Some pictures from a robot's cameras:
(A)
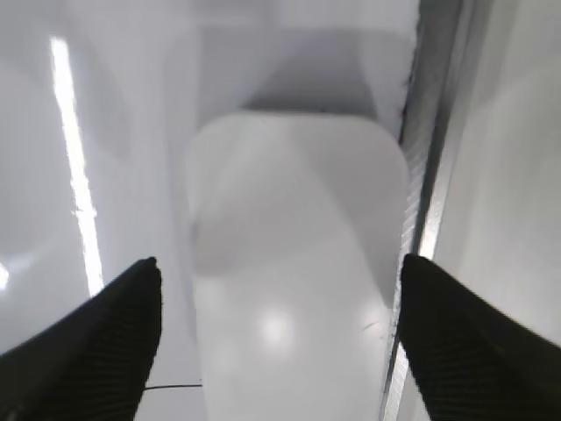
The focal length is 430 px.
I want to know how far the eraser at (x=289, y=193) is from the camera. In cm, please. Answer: Around 11.5 centimetres.
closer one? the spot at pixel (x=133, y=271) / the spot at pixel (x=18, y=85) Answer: The spot at pixel (x=133, y=271).
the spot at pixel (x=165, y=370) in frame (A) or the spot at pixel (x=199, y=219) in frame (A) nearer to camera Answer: The spot at pixel (x=199, y=219) in frame (A).
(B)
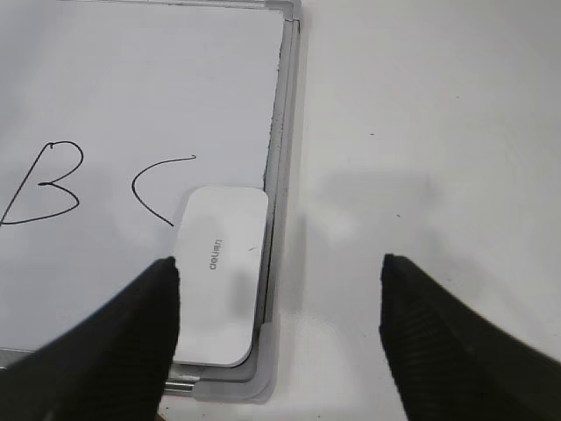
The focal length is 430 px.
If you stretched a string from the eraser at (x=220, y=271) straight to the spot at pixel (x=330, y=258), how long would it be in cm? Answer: Around 10.0 centimetres.
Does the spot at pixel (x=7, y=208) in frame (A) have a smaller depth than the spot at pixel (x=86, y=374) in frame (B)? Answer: No.
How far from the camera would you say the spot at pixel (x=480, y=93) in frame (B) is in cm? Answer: Around 46.4 centimetres.
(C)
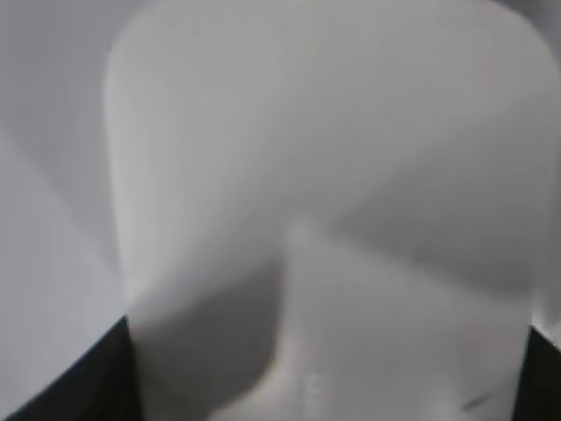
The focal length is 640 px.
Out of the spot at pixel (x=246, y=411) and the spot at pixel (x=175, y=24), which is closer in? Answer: The spot at pixel (x=175, y=24).
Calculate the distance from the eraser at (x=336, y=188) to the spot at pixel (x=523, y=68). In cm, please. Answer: Around 2.9 centimetres.
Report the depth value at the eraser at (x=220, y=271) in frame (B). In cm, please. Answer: Around 29.2 centimetres.
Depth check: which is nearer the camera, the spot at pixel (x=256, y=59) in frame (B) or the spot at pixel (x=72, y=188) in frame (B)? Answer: The spot at pixel (x=72, y=188) in frame (B).
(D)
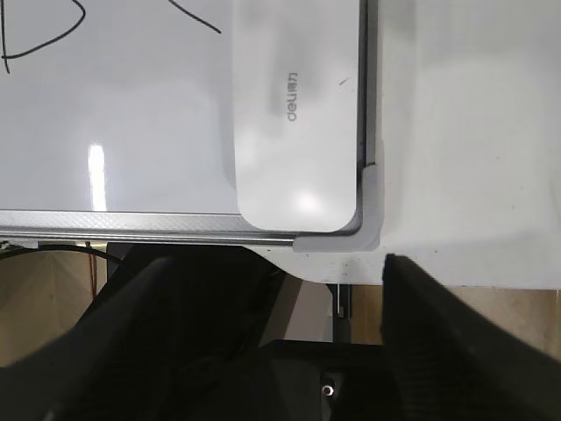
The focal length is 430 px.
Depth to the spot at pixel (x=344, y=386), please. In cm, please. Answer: Around 25.1 centimetres.
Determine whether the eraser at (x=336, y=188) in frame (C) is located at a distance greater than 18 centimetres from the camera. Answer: No.
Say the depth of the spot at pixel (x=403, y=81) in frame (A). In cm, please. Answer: Around 12.6 centimetres.
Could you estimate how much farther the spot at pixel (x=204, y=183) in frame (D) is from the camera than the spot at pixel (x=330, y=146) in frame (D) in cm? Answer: Around 4.8 centimetres.
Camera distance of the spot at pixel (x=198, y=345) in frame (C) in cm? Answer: Around 10.3 centimetres.
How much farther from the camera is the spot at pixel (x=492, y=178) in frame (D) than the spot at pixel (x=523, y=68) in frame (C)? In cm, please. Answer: 16.3 centimetres.
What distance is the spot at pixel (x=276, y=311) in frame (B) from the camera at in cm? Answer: Around 32.5 centimetres.
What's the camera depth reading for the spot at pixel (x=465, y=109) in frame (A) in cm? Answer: Around 13.7 centimetres.
